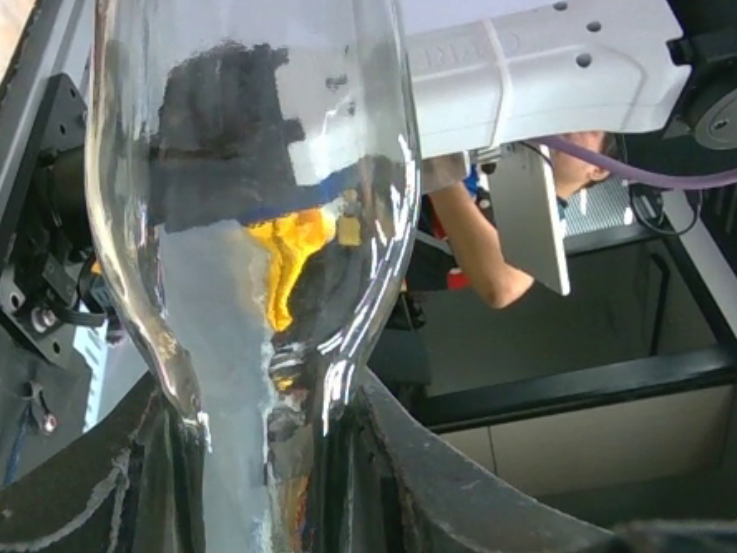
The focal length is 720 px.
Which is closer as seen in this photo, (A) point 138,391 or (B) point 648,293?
(A) point 138,391

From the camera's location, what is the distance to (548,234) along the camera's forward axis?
3.454 feet

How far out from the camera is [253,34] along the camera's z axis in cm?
10.5

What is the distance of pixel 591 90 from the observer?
0.372 m

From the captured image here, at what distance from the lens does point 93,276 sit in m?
0.407

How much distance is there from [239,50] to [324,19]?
0.014m

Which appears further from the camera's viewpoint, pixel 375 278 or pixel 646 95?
pixel 646 95

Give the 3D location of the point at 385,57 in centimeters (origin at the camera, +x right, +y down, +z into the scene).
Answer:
(0.2, -3.4, 11.4)

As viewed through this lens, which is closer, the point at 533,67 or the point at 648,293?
the point at 533,67

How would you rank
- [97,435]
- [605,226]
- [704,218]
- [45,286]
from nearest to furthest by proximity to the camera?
[97,435] → [45,286] → [704,218] → [605,226]

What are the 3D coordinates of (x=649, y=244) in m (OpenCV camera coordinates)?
(2.034, -0.230, 5.631)

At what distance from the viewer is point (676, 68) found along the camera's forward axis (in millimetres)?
366

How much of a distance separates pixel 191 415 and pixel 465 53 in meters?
0.301

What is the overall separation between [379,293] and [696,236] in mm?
5478

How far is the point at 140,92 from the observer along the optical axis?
0.102 meters

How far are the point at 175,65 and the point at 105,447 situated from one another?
5.5 cm

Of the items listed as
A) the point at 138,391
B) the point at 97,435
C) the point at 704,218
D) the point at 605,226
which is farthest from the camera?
the point at 605,226

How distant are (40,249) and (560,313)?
5.276 m

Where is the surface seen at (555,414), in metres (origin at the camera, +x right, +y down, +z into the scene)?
(1.050, 0.795, 4.316)

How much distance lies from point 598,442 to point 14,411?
4.439m

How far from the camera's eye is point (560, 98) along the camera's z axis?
373 mm

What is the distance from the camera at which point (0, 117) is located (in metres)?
0.378

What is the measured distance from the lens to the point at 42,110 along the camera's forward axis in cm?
41.4
